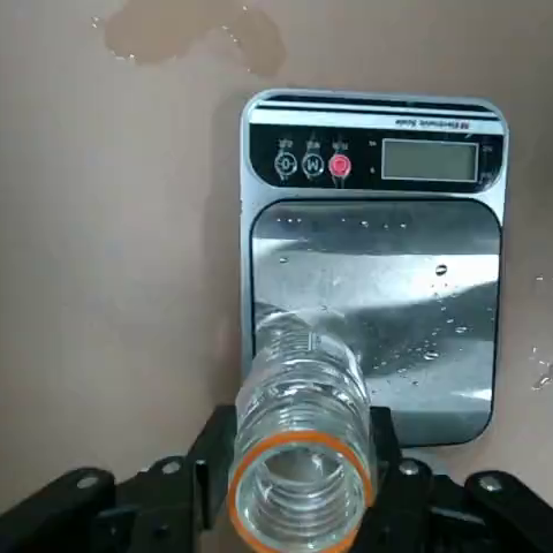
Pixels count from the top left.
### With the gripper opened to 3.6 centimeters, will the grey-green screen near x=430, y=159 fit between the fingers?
Yes.

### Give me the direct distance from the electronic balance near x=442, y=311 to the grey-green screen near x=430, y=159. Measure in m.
Approximately 0.084 meters.

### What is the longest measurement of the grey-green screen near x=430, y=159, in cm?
Approximately 5.4 centimeters.

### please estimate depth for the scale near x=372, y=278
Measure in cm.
Approximately 24.0 centimeters.

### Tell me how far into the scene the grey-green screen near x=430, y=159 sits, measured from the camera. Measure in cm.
Approximately 24.4 centimeters.

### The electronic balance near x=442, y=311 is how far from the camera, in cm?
Approximately 24.4 centimeters.

